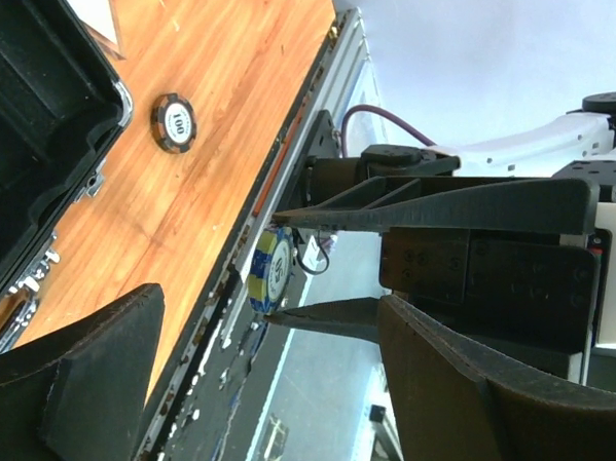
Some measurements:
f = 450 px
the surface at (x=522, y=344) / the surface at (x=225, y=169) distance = 25.4 centimetres
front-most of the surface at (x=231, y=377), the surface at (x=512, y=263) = The surface at (x=512, y=263)
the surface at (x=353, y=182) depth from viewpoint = 45.5 centimetres
